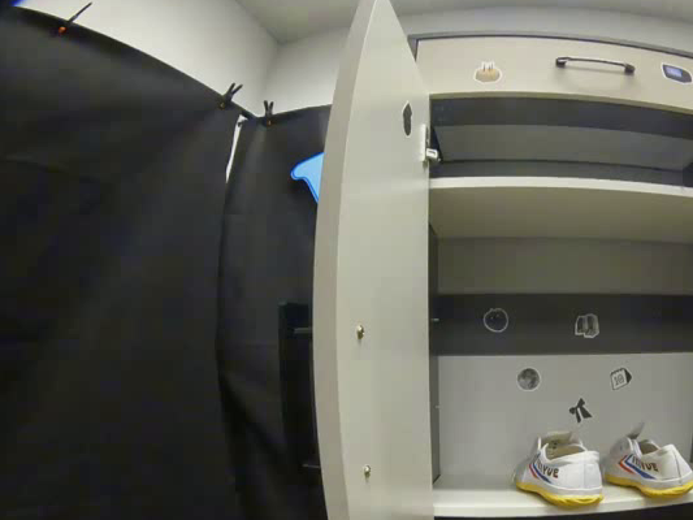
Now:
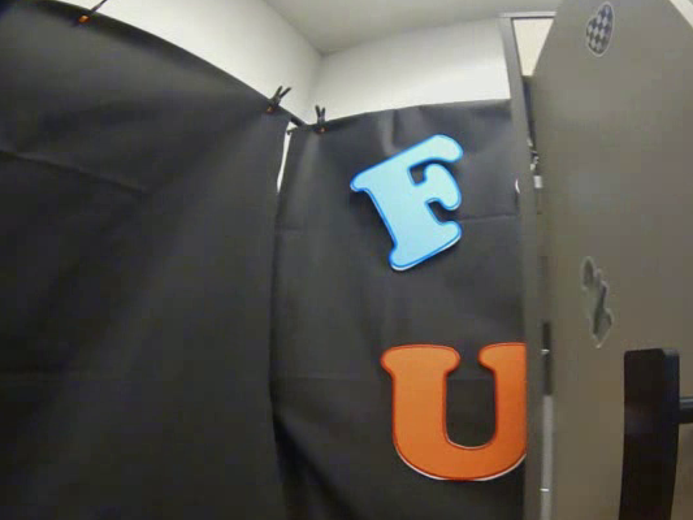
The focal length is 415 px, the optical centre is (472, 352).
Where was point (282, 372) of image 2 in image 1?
[228, 341]
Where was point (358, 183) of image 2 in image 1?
[298, 173]
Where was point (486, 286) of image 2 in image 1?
hidden
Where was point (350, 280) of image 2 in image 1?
[288, 259]
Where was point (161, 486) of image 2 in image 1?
[125, 442]
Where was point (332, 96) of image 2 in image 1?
[282, 88]
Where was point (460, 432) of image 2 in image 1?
hidden
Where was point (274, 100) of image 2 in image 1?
[227, 97]
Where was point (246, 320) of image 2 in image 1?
[197, 295]
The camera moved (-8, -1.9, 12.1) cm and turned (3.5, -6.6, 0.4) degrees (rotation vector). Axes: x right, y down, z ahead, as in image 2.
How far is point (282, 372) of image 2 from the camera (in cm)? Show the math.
Match in image 1: (228, 341)
Lens distortion: too large to triangulate
Estimated depth ≈ 84.1 cm
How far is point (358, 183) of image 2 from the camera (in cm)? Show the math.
Match in image 1: (298, 173)
Lens distortion: too large to triangulate
Estimated depth ≈ 87.6 cm
